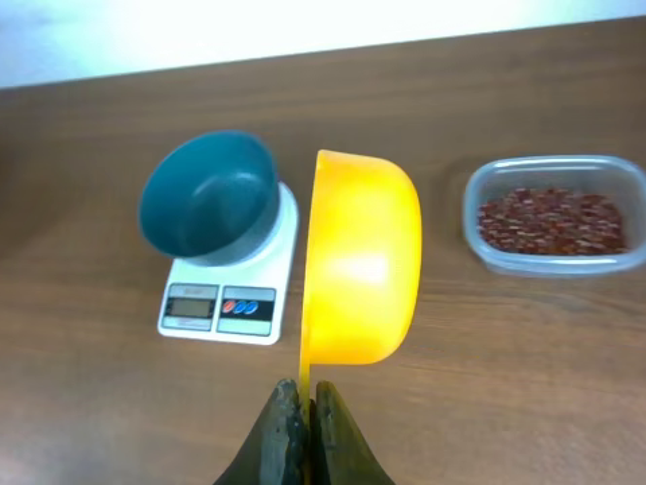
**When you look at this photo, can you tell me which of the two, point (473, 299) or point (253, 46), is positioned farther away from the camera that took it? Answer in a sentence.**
Of point (473, 299) and point (253, 46), the more distant from the viewpoint is point (253, 46).

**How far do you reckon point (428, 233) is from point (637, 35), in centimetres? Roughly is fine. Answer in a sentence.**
distance from point (428, 233) to point (637, 35) is roughly 39 cm

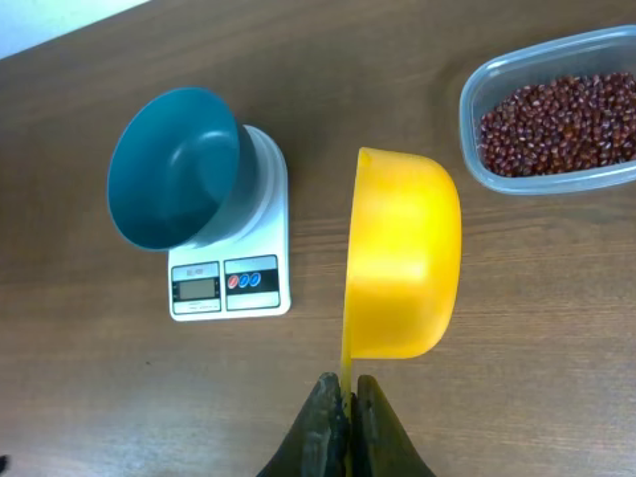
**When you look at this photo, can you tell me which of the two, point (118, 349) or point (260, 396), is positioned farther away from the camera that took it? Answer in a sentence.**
Of point (118, 349) and point (260, 396), the more distant from the viewpoint is point (118, 349).

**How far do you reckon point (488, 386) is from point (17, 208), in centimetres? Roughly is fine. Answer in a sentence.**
distance from point (488, 386) to point (17, 208) is roughly 72 cm

